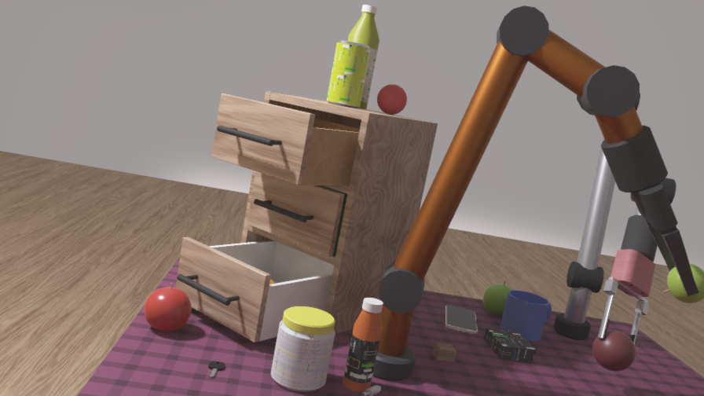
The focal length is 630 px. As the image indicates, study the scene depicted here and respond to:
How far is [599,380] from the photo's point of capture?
3.915 feet

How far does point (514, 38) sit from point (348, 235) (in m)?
0.44

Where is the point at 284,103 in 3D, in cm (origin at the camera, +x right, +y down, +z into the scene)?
(-13.5, -19.1, 126.8)

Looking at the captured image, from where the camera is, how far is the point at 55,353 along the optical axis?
7.289 ft

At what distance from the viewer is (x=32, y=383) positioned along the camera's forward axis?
6.581 feet

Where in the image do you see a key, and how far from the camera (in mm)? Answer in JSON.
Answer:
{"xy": [215, 367], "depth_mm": 947}

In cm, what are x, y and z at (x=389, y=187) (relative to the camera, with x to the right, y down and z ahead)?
(7.1, -2.0, 119.2)

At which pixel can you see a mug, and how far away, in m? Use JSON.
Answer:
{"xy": [526, 314], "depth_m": 1.332}

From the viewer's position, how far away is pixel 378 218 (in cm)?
118.9

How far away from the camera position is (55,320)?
2472 millimetres

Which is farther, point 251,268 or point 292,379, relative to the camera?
point 251,268

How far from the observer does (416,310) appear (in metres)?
1.40

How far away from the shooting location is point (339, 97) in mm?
1204

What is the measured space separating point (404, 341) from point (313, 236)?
255mm

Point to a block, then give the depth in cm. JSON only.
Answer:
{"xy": [444, 352], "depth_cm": 113.9}

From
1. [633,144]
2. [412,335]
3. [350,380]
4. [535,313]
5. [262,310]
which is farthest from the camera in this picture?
[535,313]

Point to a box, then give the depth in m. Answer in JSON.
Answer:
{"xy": [509, 345], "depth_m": 1.212}

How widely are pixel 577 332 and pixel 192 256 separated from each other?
854mm

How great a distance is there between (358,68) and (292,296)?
0.45 metres

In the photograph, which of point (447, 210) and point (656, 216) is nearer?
point (656, 216)

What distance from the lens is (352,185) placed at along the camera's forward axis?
1111mm
